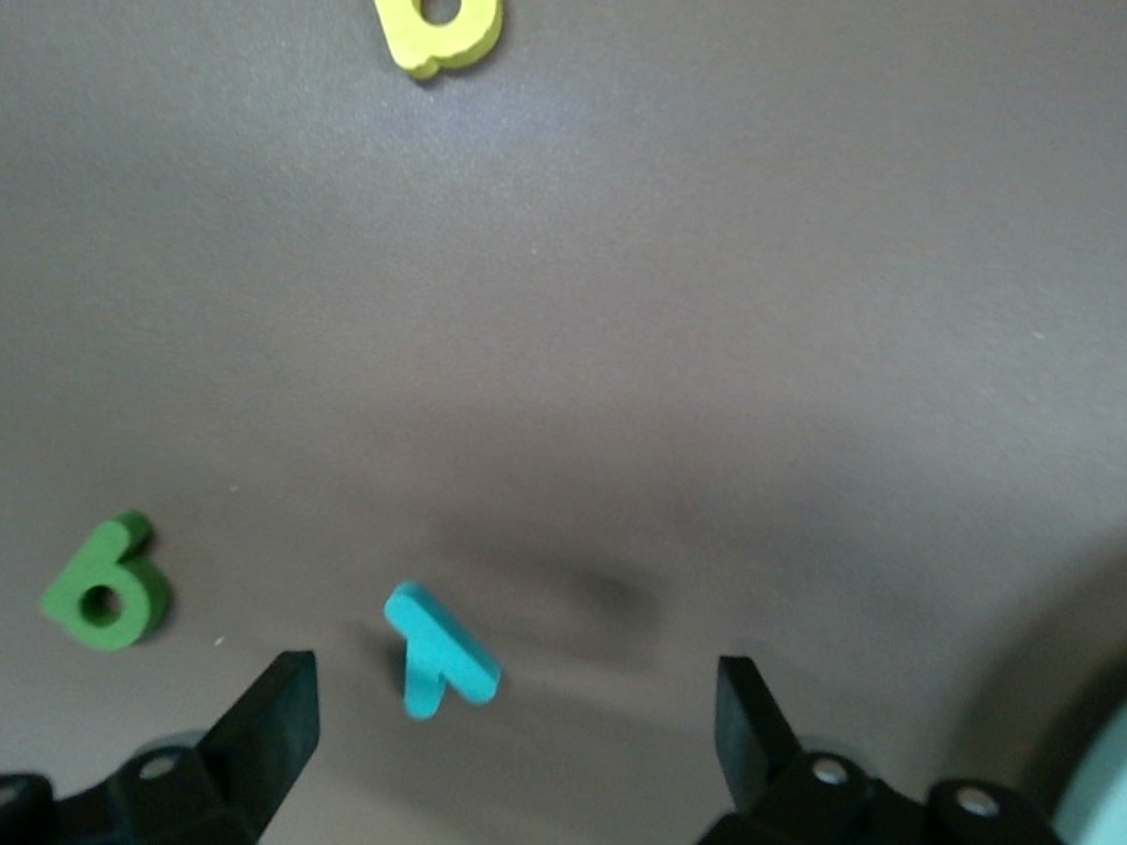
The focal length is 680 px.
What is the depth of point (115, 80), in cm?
15.1
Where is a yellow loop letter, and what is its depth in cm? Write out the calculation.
Pixel: (425, 44)
Edges: (386, 39), (497, 39)
Size in the image = 497 - 386 = 111 px
True size ≈ 2.3 cm
Depth = focal length × true size / size in the image = 680 × 2.3 / 111 = 14.1 cm
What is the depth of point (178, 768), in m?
0.106
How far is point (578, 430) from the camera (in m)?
0.162
